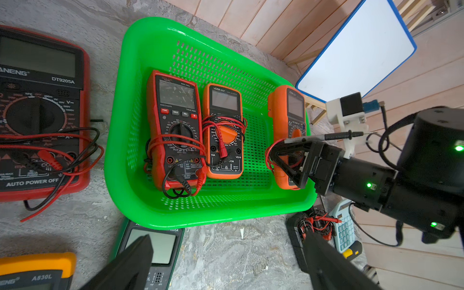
### Please estimate how far the red multimeter @ (173, 99) lies ahead of the gripper tips along its pointing axis. In centimetres, please.
approx. 19.1 cm

### L/R offset to the red multimeter @ (173, 99) from the tips (centimetres)?
8.3 cm to the left

### Checking: how far is the green multimeter @ (166, 240) from my camera right now (centimetres)?
approx. 23.2 cm

### The green multimeter @ (166, 240) sits on which side of the fingers, left or right?
left

### Is the gripper to the left of the green basket @ (162, 45) in the image?
no

### Estimate the distance from the fingertips to the orange multimeter @ (221, 108). In centimetres, please.
approx. 24.4 cm

### How far is the green basket @ (162, 45) from where the picture was taken (centimetres)?
approx. 23.7 cm

